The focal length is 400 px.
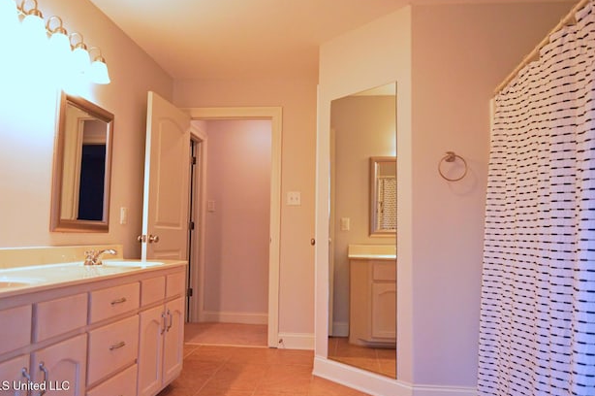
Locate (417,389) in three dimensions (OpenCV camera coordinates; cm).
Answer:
(69, 111, 231)

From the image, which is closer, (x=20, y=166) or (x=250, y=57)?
(x=20, y=166)

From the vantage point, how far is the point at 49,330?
1.39m

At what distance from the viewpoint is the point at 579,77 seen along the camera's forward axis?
1356 millimetres

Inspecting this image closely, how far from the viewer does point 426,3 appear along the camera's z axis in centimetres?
245

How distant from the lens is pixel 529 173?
1.69 m

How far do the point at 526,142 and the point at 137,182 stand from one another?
8.35ft

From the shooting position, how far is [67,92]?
2.20 metres

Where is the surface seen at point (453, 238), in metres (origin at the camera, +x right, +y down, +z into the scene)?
(0.92, 0.24, 2.36)

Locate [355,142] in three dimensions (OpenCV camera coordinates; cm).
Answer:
(40, -39, 278)

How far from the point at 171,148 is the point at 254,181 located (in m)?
1.48

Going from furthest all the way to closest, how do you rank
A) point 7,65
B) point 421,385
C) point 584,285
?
1. point 421,385
2. point 7,65
3. point 584,285

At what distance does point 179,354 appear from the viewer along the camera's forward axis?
8.04 ft

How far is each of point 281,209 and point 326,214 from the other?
0.71 meters

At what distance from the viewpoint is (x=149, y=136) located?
9.42ft

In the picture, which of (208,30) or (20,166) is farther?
(208,30)

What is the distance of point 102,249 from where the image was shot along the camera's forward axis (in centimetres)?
248

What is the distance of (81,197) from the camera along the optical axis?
2324 millimetres

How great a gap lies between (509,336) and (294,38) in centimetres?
230

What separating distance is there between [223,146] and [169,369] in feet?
9.28

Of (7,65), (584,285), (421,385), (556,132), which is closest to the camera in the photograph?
(584,285)

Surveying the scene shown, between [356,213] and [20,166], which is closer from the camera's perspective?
[20,166]

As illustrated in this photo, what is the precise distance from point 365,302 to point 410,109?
4.20 feet
